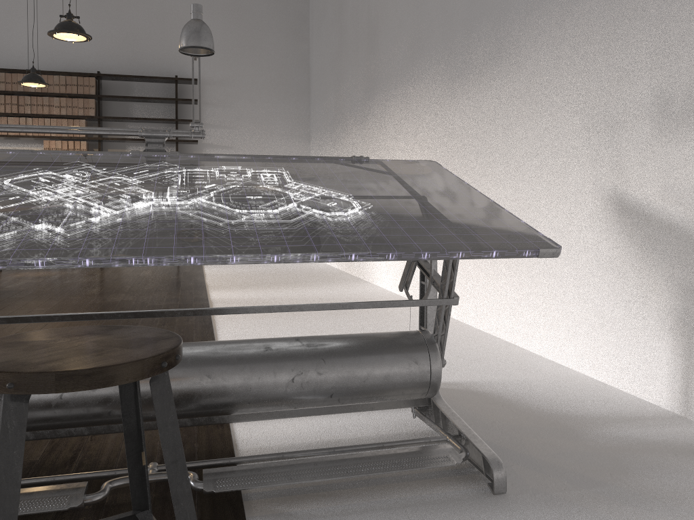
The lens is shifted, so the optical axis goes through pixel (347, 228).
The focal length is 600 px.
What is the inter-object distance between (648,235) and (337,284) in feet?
11.9

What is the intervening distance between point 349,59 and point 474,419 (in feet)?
16.7

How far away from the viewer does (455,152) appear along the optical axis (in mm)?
3892

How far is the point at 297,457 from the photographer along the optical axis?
5.35ft

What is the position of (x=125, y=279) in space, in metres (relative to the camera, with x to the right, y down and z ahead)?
(-2.21, 0.51, 5.98)

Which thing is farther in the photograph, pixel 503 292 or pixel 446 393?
pixel 503 292

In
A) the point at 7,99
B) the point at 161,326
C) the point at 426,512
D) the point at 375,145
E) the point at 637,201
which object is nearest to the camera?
the point at 426,512

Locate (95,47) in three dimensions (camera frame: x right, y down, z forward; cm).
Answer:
(-333, -240, 795)

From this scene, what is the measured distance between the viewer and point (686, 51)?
6.81ft

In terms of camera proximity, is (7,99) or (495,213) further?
(7,99)

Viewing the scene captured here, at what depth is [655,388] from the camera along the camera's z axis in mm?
2223

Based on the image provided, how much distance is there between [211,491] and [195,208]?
0.71 metres

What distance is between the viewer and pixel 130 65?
8.06 m

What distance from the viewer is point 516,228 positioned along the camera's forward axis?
5.46 feet

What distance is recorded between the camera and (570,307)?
2723mm

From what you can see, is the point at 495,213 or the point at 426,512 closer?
the point at 426,512

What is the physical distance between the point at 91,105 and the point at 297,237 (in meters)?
7.20

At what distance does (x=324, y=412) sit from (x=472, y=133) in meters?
2.28

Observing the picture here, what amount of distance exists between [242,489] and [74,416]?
0.45 m

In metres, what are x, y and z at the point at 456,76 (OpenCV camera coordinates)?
(0.71, -0.98, 3.87)

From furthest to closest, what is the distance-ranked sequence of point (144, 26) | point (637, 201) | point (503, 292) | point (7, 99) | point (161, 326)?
point (144, 26), point (7, 99), point (161, 326), point (503, 292), point (637, 201)

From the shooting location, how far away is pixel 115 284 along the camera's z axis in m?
5.61

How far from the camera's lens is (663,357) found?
2.19 m
